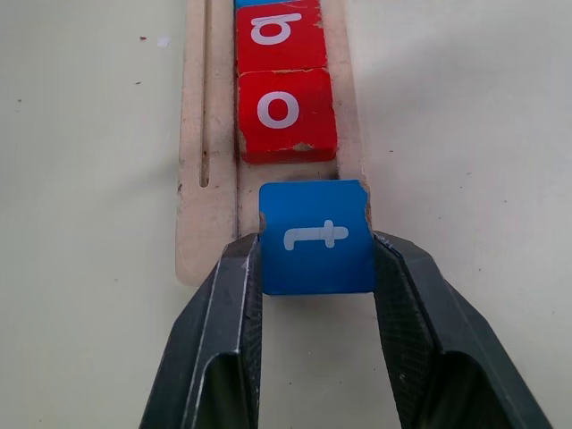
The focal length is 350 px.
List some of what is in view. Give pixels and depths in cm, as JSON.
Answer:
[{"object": "wooden tray", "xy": [193, 179], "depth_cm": 11.4}]

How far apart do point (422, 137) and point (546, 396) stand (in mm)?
80

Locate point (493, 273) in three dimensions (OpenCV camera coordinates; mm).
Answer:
(62, 17, 102)

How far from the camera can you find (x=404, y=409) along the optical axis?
0.229 feet

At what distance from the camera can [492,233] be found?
105 mm

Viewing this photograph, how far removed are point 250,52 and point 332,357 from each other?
99mm

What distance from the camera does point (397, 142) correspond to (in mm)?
114

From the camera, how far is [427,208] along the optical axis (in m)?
0.108

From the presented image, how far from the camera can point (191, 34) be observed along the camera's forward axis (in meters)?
0.131

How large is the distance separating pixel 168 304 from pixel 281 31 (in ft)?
0.320

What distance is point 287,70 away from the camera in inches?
4.55

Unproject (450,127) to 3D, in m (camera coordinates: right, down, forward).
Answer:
(0.055, -0.029, 0.115)

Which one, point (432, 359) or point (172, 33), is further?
point (172, 33)

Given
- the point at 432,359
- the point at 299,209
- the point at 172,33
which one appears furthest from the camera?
the point at 172,33

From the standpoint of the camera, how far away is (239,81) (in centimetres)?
11.5

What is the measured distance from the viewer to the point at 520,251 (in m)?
0.103

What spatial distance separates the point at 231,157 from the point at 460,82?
0.270ft

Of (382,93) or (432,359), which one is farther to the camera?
(382,93)
